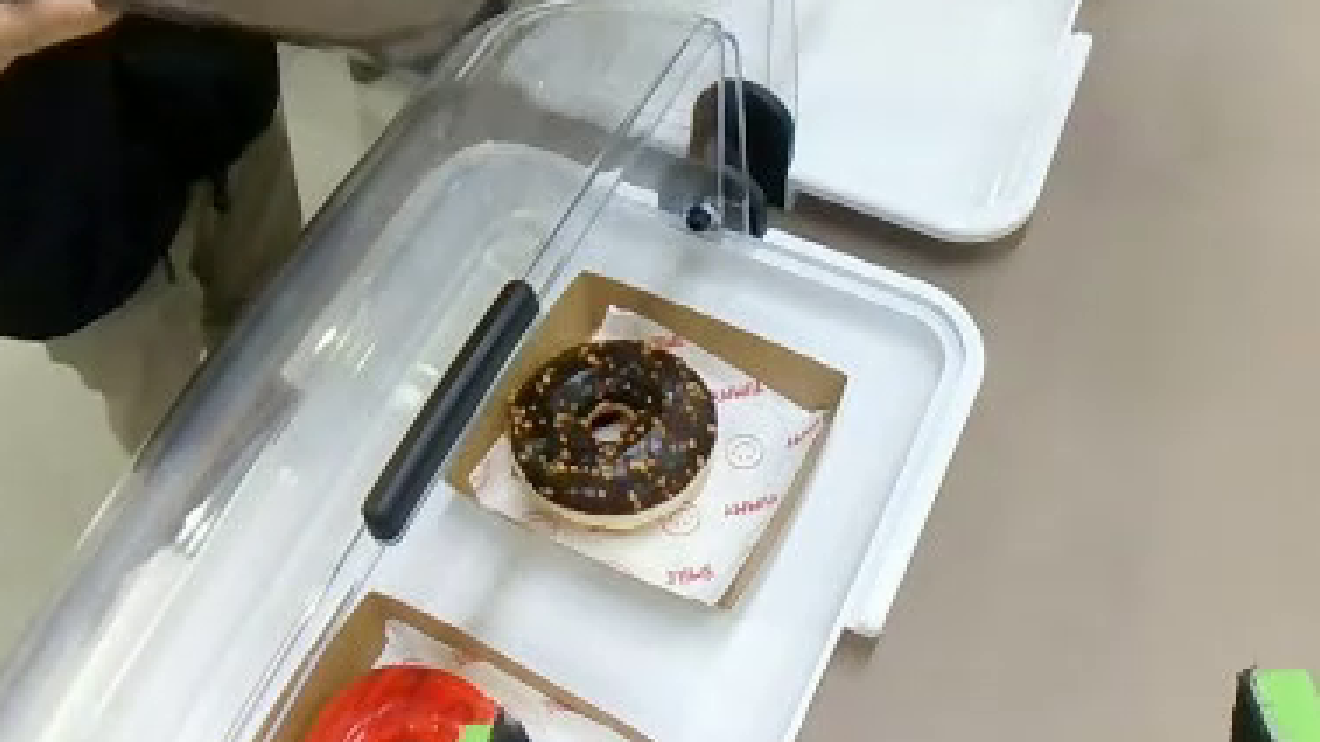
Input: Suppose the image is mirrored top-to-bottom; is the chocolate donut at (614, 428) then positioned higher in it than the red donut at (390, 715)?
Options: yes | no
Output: no
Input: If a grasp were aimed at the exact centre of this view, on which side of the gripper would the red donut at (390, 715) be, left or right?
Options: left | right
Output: left
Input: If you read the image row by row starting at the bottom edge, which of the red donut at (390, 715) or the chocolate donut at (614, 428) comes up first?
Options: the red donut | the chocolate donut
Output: the red donut
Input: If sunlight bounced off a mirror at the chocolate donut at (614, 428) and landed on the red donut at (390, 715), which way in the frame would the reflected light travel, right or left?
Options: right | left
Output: left
